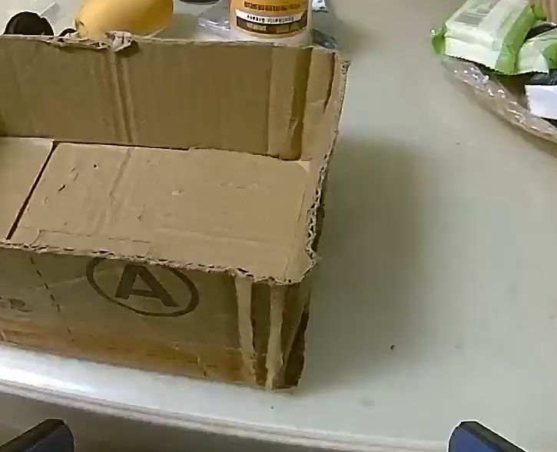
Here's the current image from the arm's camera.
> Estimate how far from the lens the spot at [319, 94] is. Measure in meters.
0.276 meters
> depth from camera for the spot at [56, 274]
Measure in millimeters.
182 millimeters
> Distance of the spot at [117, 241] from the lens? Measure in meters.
0.273 meters
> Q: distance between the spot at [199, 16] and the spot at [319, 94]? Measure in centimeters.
19.2 centimeters
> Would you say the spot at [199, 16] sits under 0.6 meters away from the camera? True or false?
true
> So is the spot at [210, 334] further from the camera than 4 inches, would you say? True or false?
true
